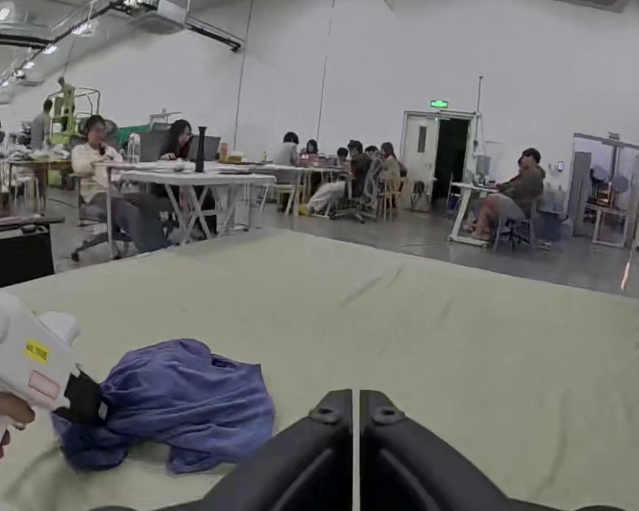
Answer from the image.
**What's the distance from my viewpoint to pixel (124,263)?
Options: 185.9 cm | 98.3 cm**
98.3 cm

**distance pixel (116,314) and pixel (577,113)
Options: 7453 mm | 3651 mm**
7453 mm

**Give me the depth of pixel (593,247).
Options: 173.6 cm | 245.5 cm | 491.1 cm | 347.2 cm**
491.1 cm

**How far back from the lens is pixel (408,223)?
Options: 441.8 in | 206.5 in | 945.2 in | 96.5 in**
206.5 in

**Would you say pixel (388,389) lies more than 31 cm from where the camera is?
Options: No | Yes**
Yes

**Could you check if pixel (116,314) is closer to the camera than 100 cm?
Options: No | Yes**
Yes

